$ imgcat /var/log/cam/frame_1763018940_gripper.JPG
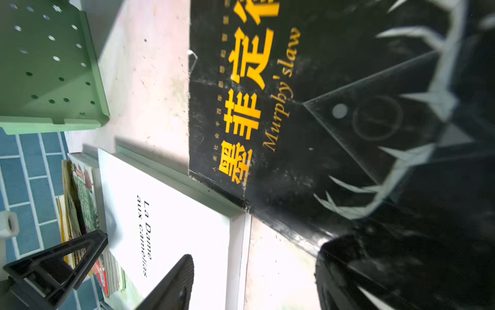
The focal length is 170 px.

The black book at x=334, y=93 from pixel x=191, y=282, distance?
About 113 millimeters
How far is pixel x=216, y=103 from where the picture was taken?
About 119 millimeters
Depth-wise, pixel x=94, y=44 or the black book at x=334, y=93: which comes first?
The black book at x=334, y=93
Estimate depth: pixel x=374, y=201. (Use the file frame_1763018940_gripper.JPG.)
About 76 millimeters
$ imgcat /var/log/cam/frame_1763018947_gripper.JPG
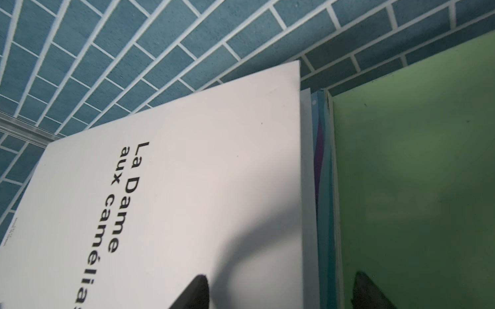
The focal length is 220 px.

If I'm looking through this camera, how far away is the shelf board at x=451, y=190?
About 95 millimeters
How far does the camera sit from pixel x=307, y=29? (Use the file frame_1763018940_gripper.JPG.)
About 79 millimeters
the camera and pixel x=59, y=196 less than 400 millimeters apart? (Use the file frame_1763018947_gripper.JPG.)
Yep
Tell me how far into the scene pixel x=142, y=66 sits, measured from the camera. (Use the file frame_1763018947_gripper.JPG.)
About 433 millimeters
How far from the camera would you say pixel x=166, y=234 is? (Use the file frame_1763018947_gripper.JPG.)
About 130 millimeters
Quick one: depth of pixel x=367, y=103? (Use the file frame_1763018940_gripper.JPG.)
About 71 millimeters
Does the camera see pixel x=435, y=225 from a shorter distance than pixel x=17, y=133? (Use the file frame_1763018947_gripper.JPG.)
Yep
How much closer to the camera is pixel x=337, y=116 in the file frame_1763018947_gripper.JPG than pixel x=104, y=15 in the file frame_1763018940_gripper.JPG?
86 millimeters
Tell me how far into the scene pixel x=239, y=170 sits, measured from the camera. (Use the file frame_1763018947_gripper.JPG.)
About 118 millimeters
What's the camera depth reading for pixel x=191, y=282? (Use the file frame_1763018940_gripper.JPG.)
About 93 millimeters
